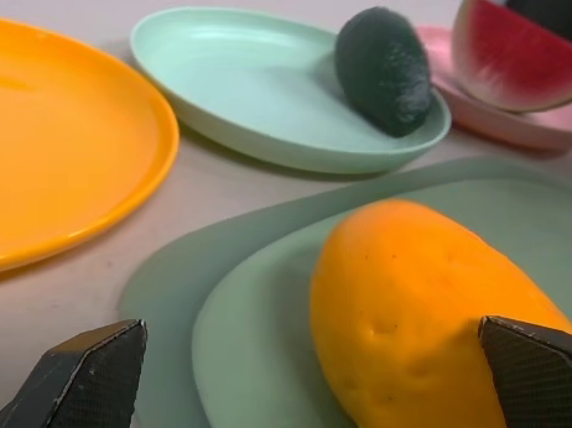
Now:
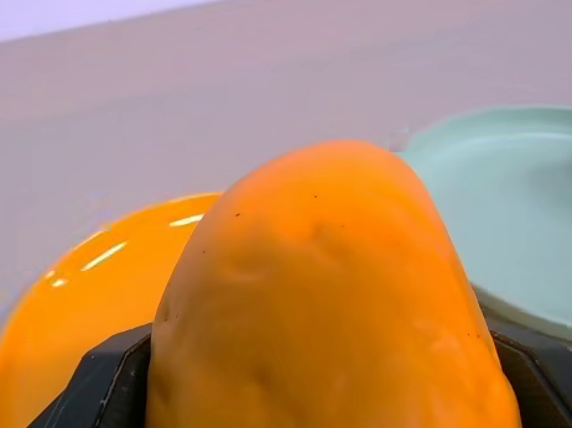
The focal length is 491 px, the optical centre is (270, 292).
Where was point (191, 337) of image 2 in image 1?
moved
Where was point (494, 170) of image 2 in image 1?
[244, 69]
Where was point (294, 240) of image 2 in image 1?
moved
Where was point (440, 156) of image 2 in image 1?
[197, 53]
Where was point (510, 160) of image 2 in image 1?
[259, 65]
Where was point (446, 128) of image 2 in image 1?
[206, 33]
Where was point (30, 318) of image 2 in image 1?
out of view
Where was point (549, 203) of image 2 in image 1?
[285, 96]
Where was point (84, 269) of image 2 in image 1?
out of view
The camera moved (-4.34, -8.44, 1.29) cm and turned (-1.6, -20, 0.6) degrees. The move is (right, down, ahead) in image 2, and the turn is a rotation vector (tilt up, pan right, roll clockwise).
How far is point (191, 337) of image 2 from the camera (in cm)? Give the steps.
In image 1: it moved, so can't triangulate
Depth by eye ~ 7.2 cm
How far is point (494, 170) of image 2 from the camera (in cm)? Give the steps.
In image 1: (244, 69)
Lens distortion: small
With the camera's turn undone = (244, 69) rotated by (1.6, 20, -0.6) degrees = (418, 41)
Parallax in y = 41 - 170 = -129 px
Pixels from centre = 41 - 292 = -251 px
Depth = (focal length * move down - pixels from centre * move ahead) / parallax = (491 * (-8.44) - (-251) * 1.29) / (-129) = (-4144.04 - (-323.79)) / (-129) = -3820.25 / (-129) = 29.6 cm
